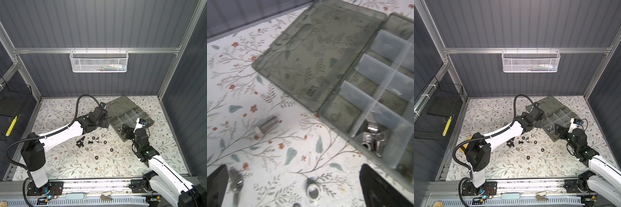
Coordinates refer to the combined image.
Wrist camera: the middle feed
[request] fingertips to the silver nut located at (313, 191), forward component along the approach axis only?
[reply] 2.9 inches.
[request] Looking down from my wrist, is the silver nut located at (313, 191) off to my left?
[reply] No.
